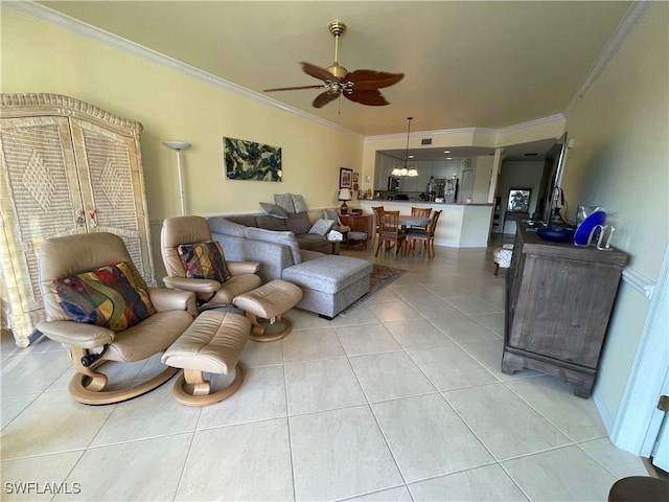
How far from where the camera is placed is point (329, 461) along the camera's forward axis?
4.26 ft

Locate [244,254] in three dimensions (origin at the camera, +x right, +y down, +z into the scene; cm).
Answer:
(-109, 4, 324)

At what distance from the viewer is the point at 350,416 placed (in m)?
1.57

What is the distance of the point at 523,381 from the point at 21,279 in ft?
12.6

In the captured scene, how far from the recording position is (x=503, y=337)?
2439 millimetres

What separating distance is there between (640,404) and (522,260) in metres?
0.93

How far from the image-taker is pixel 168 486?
117 cm

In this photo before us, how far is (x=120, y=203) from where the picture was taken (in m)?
2.62

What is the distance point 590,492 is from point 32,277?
375 centimetres

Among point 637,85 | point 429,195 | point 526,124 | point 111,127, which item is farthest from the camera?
point 429,195

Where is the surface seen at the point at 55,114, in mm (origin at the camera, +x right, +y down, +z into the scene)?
(-2237, -1096, 2156)

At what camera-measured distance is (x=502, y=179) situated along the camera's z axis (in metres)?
9.25

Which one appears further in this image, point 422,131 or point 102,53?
point 422,131

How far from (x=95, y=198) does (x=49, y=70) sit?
117 cm

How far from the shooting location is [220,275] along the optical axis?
2.60 m

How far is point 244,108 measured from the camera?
405cm

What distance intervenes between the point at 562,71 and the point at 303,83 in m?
3.16

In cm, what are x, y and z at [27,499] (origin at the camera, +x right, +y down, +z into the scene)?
(-128, 103, 112)

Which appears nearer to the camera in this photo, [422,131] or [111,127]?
[111,127]

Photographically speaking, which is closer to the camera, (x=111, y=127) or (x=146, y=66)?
(x=111, y=127)

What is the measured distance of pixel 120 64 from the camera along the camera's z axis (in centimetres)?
279

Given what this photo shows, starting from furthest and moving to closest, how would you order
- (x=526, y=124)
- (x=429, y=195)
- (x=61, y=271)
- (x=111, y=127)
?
(x=429, y=195)
(x=526, y=124)
(x=111, y=127)
(x=61, y=271)

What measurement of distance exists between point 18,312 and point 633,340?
4111mm
